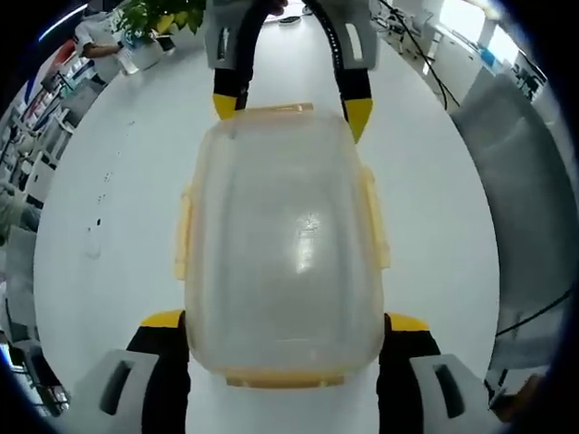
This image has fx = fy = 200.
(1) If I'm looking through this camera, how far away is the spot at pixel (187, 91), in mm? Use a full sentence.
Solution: Along the camera's viewing axis, the spot at pixel (187, 91) is 282 millimeters out.
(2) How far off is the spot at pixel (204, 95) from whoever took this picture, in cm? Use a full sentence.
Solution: In this image, the depth of the spot at pixel (204, 95) is roughly 26.7 centimeters.
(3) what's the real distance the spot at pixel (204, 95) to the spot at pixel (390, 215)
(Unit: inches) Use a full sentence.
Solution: The distance separating the spot at pixel (204, 95) and the spot at pixel (390, 215) is roughly 13.2 inches.
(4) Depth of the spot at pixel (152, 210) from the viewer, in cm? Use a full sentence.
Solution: The camera is separated from the spot at pixel (152, 210) by 19.9 centimeters.
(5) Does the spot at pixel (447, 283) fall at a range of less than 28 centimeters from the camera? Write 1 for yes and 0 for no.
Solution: 1
